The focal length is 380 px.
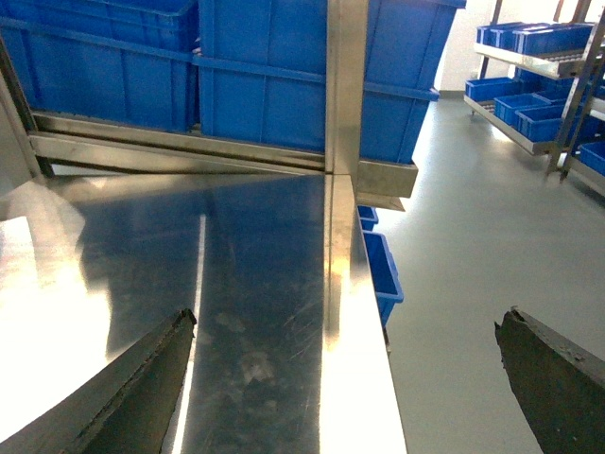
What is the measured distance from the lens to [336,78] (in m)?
0.642

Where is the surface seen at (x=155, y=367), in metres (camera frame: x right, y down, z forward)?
(-0.034, 0.029, 0.084)

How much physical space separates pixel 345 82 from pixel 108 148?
1.524 feet

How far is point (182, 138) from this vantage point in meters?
0.756

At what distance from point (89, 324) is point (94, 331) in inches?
0.52

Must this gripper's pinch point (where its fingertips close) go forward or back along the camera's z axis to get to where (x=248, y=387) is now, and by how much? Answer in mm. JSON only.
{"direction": "forward", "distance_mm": 221}

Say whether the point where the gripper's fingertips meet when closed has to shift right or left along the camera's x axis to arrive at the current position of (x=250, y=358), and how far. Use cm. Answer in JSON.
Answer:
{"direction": "left", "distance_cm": 6.2}

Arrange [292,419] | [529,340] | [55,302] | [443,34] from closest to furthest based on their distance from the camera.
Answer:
[529,340]
[292,419]
[55,302]
[443,34]

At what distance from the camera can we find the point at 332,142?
2.300 ft

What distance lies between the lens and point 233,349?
1.180 feet

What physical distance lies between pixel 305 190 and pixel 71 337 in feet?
1.384

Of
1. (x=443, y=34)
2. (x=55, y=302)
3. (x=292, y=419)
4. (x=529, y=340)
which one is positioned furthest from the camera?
(x=443, y=34)

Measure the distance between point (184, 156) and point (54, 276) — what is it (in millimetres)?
359

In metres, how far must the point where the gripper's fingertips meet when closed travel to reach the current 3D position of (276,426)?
0.231

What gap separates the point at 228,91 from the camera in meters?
0.740

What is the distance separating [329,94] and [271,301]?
405mm

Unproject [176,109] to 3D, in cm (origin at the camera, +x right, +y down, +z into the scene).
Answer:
(-28.4, -27.2, 81.2)

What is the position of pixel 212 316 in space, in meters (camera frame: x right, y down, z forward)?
(-0.102, 0.085, 0.399)

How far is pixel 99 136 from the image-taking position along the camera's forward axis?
0.755 metres

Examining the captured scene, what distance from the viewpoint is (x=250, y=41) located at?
0.694 meters

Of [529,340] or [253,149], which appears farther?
[253,149]

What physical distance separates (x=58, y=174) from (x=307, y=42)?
22.35 inches

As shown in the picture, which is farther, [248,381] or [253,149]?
[253,149]

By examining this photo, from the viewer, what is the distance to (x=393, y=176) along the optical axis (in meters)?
0.790

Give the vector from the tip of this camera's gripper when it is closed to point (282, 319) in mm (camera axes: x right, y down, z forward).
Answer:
(-37, 64, 294)

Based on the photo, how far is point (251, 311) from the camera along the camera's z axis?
405 mm

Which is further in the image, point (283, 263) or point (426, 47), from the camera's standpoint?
point (426, 47)
